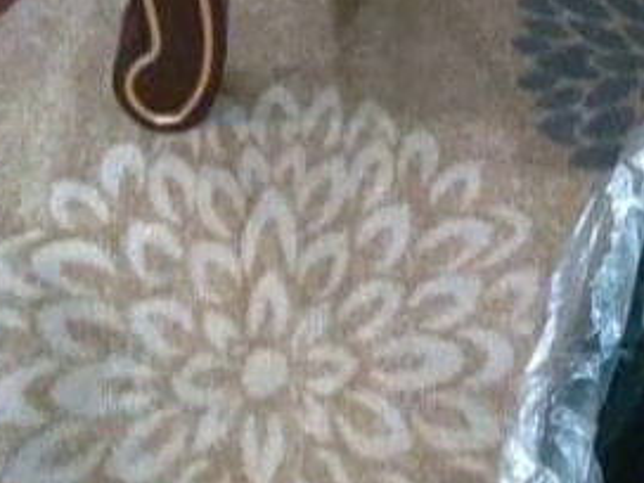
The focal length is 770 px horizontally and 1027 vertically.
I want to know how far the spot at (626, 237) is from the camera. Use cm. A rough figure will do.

The spot at (626, 237) sits 17 centimetres from the camera.

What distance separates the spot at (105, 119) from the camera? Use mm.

The spot at (105, 119) lies at roughly 684 millimetres from the camera.

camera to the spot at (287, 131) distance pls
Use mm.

Relative to the camera, the spot at (287, 131) sits at a depth of 667 millimetres.

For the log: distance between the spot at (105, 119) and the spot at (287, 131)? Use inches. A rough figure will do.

From the spot at (105, 119) to the spot at (287, 131) it is 6 inches.

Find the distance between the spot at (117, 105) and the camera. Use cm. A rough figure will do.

In camera coordinates, the spot at (117, 105) has a depth of 69 centimetres.

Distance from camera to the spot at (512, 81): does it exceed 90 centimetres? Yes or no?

no

